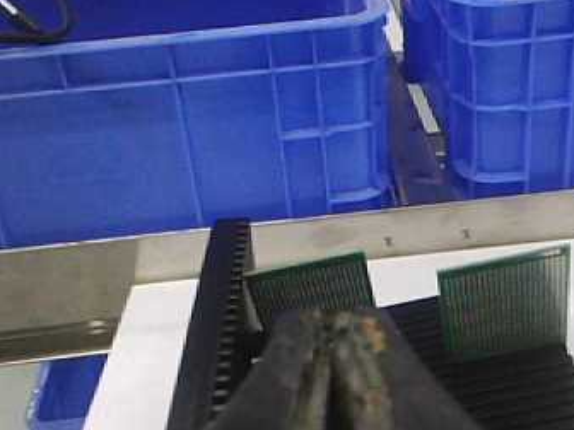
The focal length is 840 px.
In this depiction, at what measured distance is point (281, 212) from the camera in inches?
23.93

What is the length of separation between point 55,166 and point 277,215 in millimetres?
157

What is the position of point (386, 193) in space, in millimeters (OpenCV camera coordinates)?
(74, -16, 616)

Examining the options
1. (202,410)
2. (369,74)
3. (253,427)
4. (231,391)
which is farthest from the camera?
(369,74)

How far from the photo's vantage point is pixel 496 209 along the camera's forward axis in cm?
59.8

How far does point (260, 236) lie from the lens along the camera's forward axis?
60.5 centimetres

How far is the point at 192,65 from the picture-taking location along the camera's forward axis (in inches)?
21.39

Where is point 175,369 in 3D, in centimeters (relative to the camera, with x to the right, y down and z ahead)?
(-6.6, 9.1, 50.6)

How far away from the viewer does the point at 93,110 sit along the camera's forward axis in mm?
560

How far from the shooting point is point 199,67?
54.4 cm

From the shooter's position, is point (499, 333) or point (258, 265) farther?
point (258, 265)

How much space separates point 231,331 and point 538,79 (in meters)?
0.312

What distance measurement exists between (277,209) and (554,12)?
0.763ft

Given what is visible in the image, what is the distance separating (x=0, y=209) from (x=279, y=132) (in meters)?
0.203

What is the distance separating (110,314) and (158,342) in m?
0.108

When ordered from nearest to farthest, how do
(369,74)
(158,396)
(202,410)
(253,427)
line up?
(253,427), (202,410), (158,396), (369,74)

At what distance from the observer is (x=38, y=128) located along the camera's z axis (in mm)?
566

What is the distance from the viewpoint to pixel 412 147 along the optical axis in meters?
0.678

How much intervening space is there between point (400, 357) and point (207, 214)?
0.507 m

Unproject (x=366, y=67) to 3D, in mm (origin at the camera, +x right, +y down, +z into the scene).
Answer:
(53, -98, 550)

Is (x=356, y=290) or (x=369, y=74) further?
(x=369, y=74)

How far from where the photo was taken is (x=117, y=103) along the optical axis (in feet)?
1.828
